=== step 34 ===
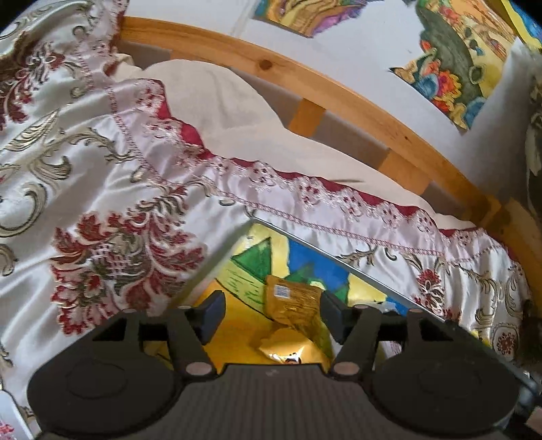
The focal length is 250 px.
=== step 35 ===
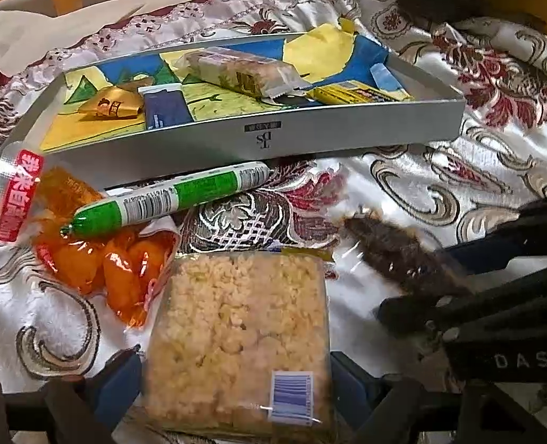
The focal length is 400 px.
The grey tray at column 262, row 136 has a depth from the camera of 24.9 centimeters.
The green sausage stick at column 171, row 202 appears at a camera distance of 20.7 centimeters.
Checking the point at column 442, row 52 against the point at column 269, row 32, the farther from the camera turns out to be the point at column 269, row 32.
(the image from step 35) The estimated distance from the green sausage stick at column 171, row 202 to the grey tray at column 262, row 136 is 7.7 centimeters.
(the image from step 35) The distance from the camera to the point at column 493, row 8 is 43.1 centimeters.
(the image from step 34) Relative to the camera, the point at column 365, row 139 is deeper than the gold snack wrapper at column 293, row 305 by 19.0 centimeters.
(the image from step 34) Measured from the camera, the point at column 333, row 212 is 34.3 centimeters away.
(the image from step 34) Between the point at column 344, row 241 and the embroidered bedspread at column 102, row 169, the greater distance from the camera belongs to the point at column 344, row 241.
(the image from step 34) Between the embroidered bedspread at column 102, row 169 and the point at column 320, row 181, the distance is 29.1 centimeters.
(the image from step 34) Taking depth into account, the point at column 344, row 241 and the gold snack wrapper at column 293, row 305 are 14.4 centimeters apart.
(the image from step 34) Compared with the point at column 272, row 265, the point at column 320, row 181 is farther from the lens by 10.2 centimeters.
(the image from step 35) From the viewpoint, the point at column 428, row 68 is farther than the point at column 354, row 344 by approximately 25.4 centimeters.
